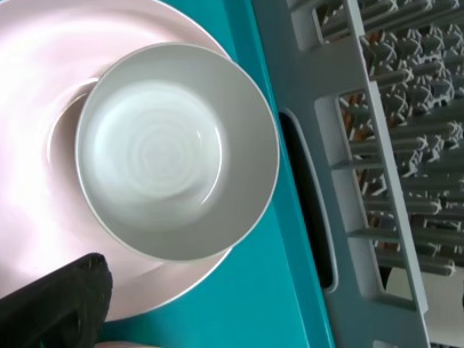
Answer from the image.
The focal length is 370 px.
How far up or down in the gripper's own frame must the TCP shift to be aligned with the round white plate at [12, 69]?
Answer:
2.3cm up.
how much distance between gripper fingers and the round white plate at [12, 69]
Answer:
Approximately 18.5cm.
